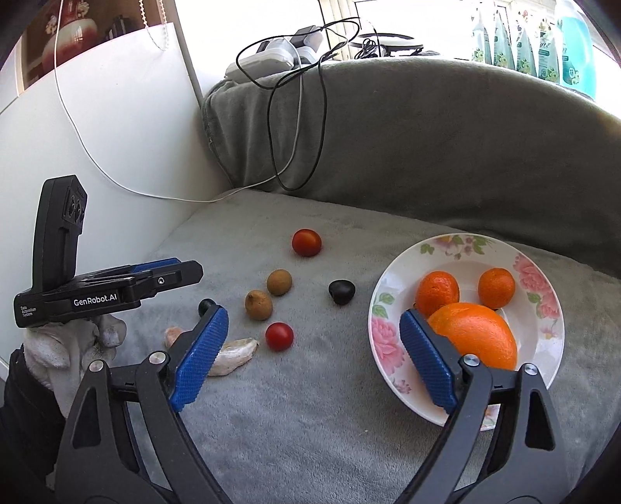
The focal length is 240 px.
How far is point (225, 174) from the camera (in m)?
0.460
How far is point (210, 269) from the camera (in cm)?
29.2
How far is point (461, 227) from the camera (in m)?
0.267
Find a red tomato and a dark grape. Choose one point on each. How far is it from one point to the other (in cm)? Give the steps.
Red tomato: pixel (307, 242), depth ≈ 26.7 cm
Dark grape: pixel (342, 292), depth ≈ 21.1 cm
Gap across the image ≈ 5.5 cm
Depth gap = 26.7 − 21.1 = 5.6 cm
Total distance = √(gap across the image² + depth gap²) = √(5.5² + 5.6²) = 7.8 cm
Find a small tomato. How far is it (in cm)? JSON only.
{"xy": [278, 336], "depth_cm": 18.8}
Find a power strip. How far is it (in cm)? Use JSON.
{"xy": [272, 58], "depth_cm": 27.4}
